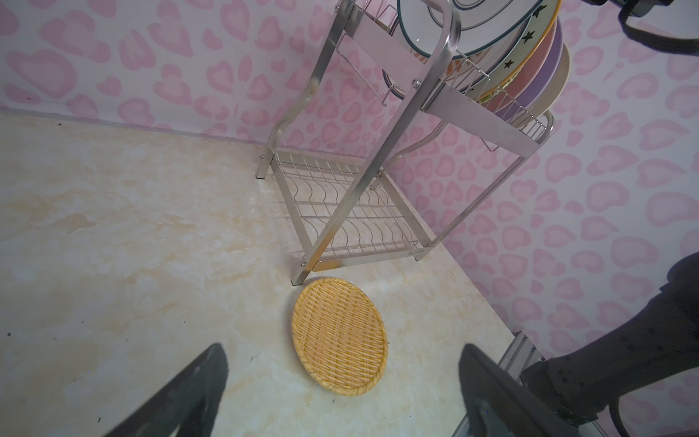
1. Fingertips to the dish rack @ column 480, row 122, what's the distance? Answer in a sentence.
The distance separating the dish rack @ column 480, row 122 from the fingertips is 0.332 m.
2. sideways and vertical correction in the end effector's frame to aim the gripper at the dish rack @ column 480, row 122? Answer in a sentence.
To line the gripper up with the dish rack @ column 480, row 122 in its own frame, it should move 0.181 m to the right and 0.048 m up.
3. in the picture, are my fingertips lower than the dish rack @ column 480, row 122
Yes.
